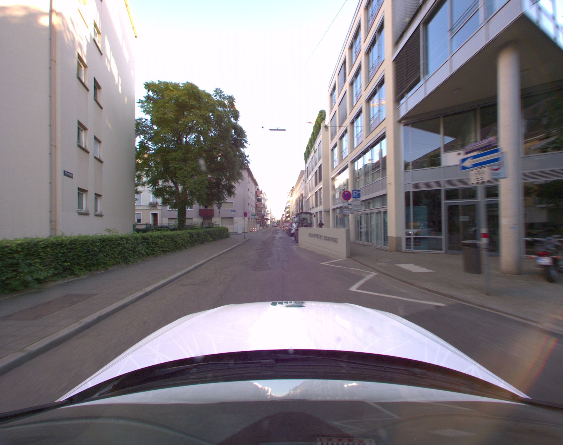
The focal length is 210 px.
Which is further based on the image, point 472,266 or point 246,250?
point 246,250

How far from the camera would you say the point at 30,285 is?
4891 mm

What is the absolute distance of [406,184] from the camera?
10536 mm

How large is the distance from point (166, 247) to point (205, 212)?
27.0 metres

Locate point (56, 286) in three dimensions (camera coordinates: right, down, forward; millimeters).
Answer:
(-5600, 1562, 5148)

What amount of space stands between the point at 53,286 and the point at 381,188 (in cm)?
1390

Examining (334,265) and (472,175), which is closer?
(472,175)

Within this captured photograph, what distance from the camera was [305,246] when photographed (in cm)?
1324

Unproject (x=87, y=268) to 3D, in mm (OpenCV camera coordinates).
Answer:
(-6050, 1411, 6429)

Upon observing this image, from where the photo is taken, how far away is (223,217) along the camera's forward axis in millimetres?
37637

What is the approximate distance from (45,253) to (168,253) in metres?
5.78

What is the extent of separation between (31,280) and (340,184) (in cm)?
2064

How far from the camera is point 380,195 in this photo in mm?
12843

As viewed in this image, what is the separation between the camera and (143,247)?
901 centimetres

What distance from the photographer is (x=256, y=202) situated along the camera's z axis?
51.8 m

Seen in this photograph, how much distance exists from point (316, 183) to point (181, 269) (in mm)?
29119

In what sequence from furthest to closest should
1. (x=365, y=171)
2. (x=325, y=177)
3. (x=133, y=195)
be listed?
1. (x=325, y=177)
2. (x=133, y=195)
3. (x=365, y=171)

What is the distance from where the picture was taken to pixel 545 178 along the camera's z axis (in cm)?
829

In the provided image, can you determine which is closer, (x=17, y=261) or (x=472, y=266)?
(x=17, y=261)

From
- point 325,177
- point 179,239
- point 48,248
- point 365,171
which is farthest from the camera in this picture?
point 325,177

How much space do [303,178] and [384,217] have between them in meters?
38.7

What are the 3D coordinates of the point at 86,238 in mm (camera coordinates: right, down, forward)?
(-5910, 517, 6246)

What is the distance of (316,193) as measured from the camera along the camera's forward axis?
3373 cm
